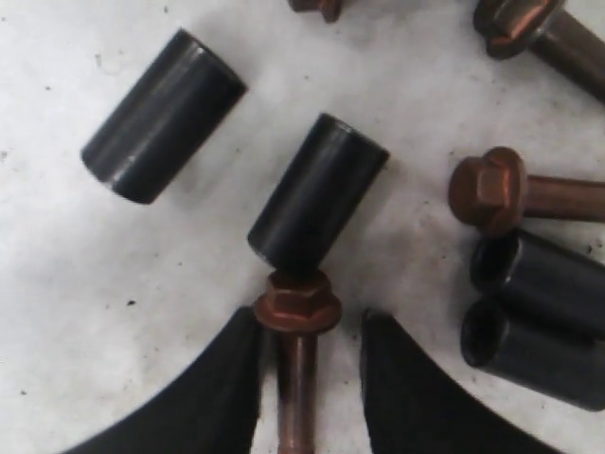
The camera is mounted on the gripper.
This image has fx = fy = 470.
In camera coordinates, the sleeve at pixel [317, 194] has a depth of 9.6 centimeters.
The distance of the point at [293, 44] from the sleeve at pixel [317, 194] is about 3.5 centimeters.
The point at [261, 40] is at a depth of 10.2 centimeters.
The depth of the point at [546, 253] is 10.3 centimeters.
